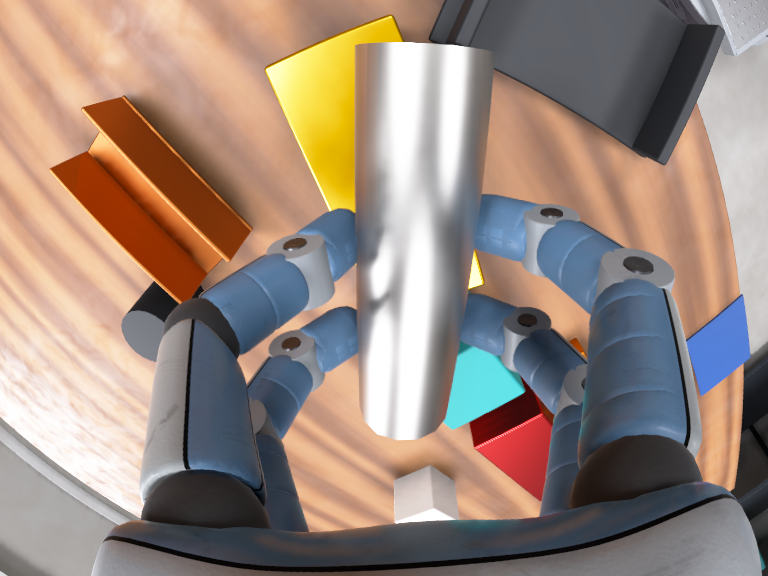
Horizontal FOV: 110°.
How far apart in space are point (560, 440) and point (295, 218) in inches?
8.18

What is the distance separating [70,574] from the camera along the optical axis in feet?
5.492

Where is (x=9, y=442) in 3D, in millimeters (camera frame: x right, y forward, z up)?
(-2709, 1819, -1118)

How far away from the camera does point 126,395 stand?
1.135 feet

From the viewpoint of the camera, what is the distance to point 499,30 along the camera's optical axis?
0.590 feet

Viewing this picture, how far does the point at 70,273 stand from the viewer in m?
0.269

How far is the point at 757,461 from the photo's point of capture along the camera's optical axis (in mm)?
1430

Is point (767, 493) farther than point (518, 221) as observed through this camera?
Yes

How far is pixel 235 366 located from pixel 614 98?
0.807ft

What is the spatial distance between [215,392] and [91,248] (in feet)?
0.946

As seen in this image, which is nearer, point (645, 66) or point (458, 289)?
point (458, 289)

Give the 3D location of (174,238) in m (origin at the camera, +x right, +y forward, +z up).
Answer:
(-0.146, 0.251, 0.035)

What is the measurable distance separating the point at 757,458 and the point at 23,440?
4776mm

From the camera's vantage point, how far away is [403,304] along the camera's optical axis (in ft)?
0.363

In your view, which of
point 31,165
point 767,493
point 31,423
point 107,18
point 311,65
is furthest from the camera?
point 767,493

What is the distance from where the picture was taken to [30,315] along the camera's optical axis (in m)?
0.294

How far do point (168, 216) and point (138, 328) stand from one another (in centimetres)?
7.8

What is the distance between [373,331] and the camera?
0.122m

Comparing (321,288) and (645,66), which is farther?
(645,66)

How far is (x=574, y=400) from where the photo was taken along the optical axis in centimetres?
9.1

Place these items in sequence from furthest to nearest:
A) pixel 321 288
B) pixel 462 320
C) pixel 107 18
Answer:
pixel 107 18, pixel 462 320, pixel 321 288

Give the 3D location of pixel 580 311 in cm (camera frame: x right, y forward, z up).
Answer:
(15.4, 28.7, -1.8)

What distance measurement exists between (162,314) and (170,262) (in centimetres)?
3.5
